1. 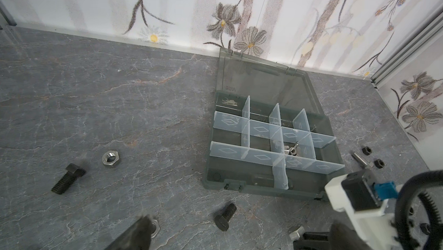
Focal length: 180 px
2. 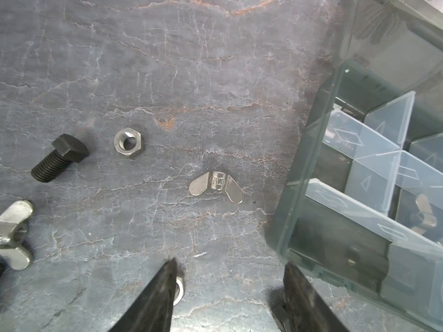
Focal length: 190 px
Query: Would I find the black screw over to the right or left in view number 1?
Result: left
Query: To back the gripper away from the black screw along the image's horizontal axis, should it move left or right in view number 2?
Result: right
